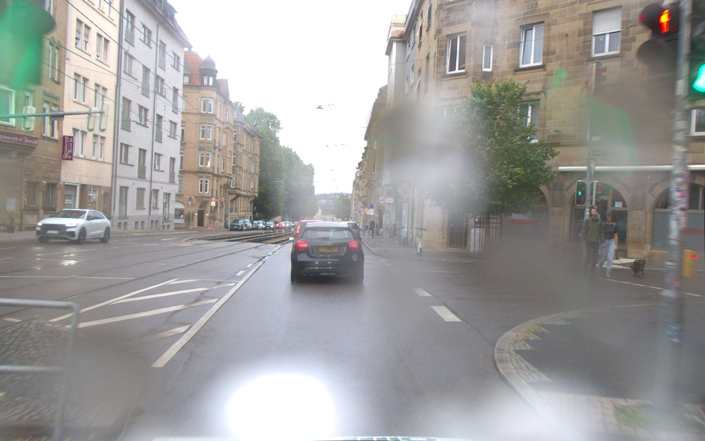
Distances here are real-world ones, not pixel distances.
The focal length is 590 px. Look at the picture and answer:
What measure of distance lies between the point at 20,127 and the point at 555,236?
28175mm

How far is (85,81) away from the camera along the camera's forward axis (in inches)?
1661

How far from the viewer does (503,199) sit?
76.6ft

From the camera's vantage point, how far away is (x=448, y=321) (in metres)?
8.69

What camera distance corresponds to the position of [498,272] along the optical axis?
1719cm

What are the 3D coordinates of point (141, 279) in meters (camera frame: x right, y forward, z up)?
(-5.05, 13.83, -1.40)

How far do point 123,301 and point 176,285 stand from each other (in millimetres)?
2616

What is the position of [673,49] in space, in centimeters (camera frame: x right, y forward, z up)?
(236, 444, 120)

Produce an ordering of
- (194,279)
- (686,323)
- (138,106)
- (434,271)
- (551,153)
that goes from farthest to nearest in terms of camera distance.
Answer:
(138,106), (551,153), (434,271), (194,279), (686,323)

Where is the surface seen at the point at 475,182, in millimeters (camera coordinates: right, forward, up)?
(4303, 21779, 1197)

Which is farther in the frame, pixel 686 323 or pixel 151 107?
pixel 151 107

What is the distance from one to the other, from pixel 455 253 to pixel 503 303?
17.1m

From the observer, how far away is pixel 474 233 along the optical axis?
29.7 m

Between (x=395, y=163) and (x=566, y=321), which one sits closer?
(x=566, y=321)

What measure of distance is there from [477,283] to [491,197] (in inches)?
362

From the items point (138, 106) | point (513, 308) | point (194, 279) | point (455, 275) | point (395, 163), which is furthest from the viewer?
point (138, 106)

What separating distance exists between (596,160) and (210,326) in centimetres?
1756

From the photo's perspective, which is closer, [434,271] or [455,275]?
[455,275]

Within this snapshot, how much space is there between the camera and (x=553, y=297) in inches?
439

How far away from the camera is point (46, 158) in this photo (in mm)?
36487

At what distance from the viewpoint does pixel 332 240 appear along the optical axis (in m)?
13.6

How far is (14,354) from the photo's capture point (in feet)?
18.7

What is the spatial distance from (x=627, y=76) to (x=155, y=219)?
45.6 metres
